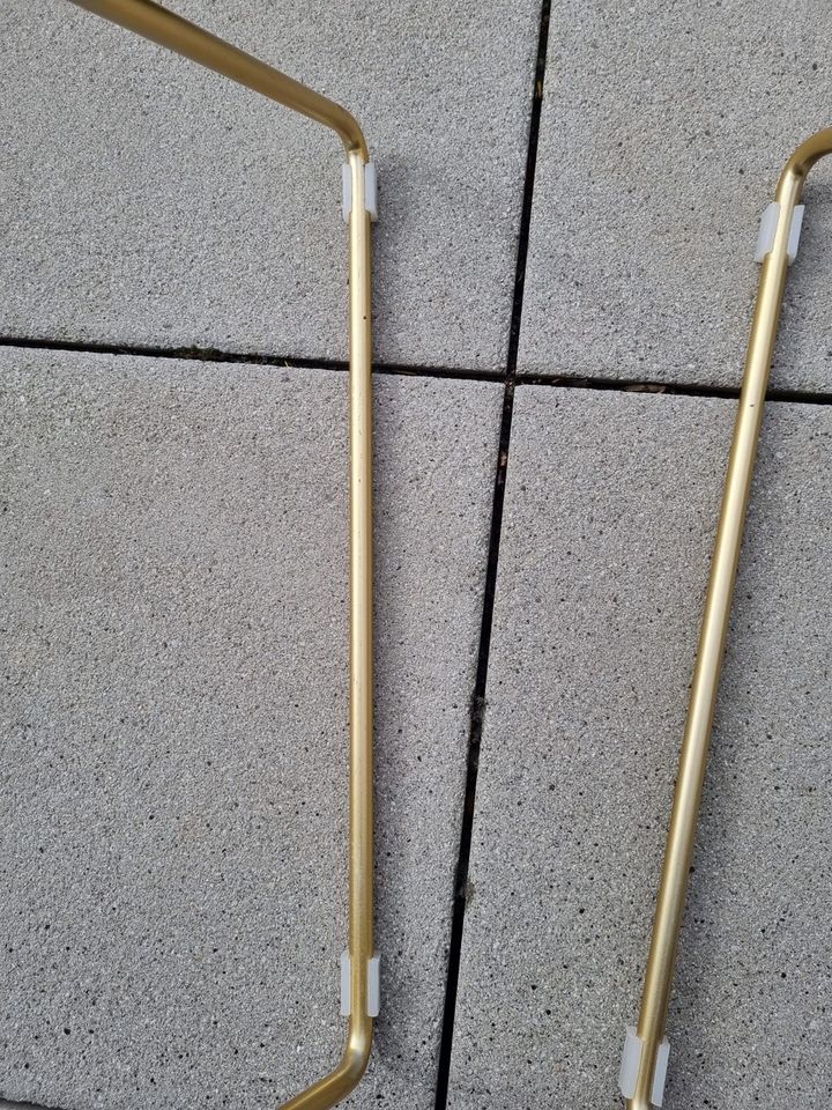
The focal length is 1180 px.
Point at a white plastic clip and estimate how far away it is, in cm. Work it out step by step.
Pixel: (370, 985)
Edges: (348, 952), (368, 1016)
Size in pixels = √((368 − 348)² + (1016 − 952)²) = 67 px
Real size ≈ 4.1 cm
Depth = focal length × real size / size in pixels = 1180 × 4.1 / 67 = 72.2 cm
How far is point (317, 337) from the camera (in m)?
0.786
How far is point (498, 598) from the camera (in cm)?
75.5
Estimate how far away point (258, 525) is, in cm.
77.3
